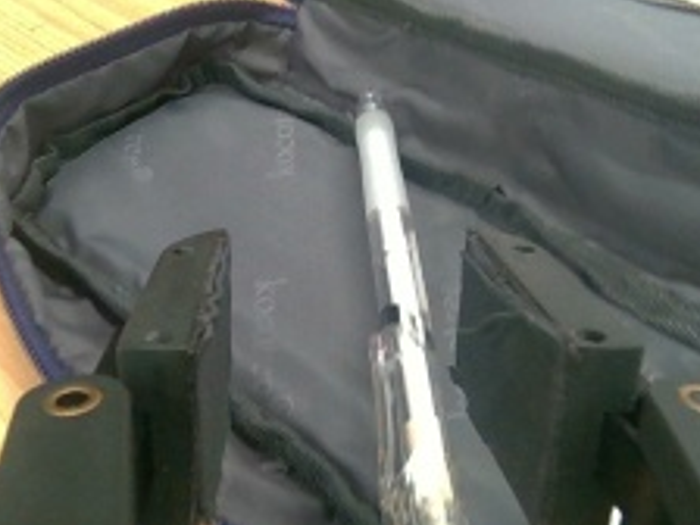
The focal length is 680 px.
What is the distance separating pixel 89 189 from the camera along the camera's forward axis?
20.1 cm

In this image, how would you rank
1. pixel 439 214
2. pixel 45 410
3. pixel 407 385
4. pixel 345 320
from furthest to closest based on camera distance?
1. pixel 439 214
2. pixel 345 320
3. pixel 407 385
4. pixel 45 410

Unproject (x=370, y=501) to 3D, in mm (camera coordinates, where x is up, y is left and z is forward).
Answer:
(-50, -4, 144)

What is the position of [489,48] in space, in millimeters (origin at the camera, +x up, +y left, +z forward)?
(61, -39, 195)

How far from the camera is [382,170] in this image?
188 millimetres

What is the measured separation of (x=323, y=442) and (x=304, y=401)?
0.46 inches

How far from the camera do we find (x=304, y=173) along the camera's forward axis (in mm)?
210

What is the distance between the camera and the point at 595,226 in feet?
0.629

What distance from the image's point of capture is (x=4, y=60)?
0.873 feet

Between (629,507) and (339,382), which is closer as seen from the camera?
(629,507)

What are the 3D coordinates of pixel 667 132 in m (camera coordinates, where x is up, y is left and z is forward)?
(0.032, -0.078, 0.175)

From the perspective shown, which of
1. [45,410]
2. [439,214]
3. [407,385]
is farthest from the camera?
[439,214]

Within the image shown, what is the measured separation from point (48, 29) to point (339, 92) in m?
0.142

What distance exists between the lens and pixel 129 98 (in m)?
0.218

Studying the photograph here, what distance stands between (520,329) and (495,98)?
0.430ft

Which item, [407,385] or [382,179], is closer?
[407,385]

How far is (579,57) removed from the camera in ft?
0.596

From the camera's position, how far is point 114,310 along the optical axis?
17.2 centimetres

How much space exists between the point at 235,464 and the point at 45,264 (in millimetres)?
79

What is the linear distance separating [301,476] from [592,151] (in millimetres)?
114

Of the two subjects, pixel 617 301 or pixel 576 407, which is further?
pixel 617 301

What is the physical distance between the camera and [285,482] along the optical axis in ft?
0.483
